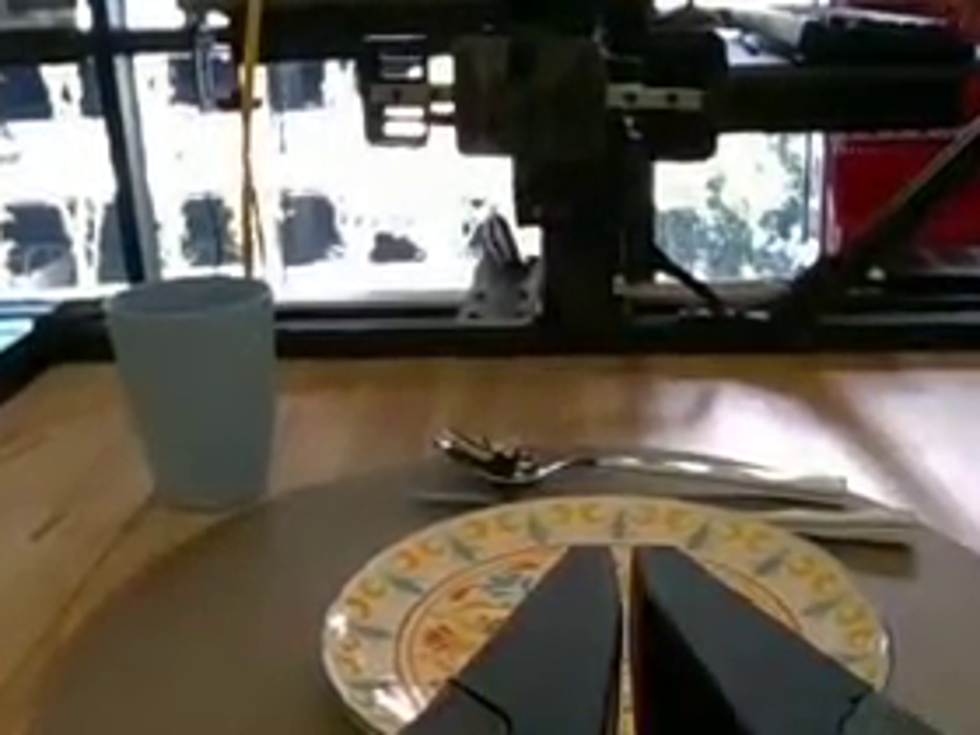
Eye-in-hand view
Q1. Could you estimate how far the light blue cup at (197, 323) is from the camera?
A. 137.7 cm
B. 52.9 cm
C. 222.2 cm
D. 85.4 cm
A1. B.

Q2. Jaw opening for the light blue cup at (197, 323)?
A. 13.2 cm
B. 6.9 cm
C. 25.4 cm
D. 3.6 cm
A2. B.

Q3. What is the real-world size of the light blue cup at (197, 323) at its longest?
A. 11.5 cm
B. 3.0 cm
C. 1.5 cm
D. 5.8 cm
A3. A.

